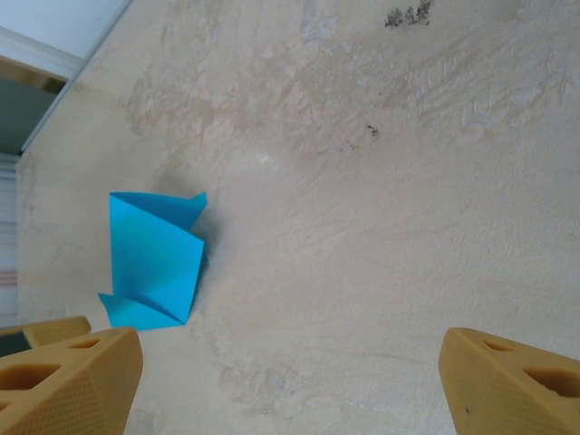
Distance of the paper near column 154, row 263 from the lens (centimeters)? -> Estimated at 31.9 centimeters.
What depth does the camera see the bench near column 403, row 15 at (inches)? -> Depth: 8.8 inches.
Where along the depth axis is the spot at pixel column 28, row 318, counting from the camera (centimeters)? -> 62.3 centimeters from the camera.
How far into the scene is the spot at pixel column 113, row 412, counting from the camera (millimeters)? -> Estimated at 82 millimeters.
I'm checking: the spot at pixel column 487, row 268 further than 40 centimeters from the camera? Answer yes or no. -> No
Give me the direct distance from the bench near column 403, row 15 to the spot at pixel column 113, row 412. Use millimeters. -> Straight line: 249 millimeters.
